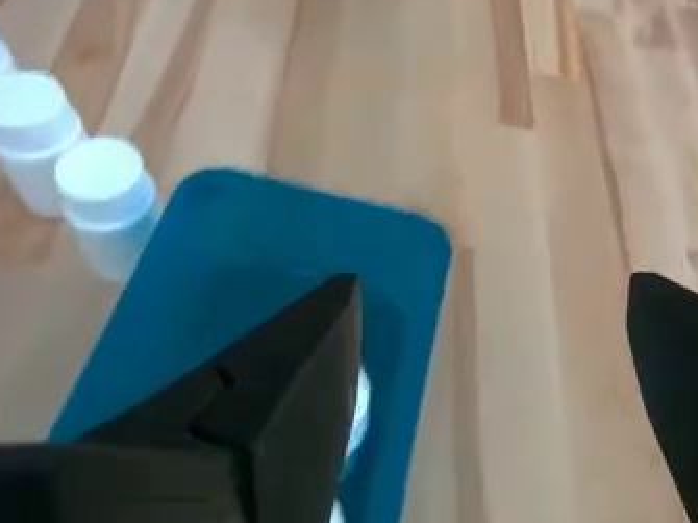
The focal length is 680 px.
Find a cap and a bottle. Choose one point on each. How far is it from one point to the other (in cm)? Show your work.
Cap: at (105, 184), depth: about 29.2 cm
Bottle: at (30, 117), depth: about 30.4 cm
Difference across the image: about 5.0 cm
Depth difference = 30.4 - 29.2 = 1.2 cm
Straight-line distance = sqrt(difference across the image^2 + depth difference^2) = sqrt(5.0^2 + 1.2^2) = 5.1 cm
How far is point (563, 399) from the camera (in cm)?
34.4
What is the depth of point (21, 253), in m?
0.34
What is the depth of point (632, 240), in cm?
41.1
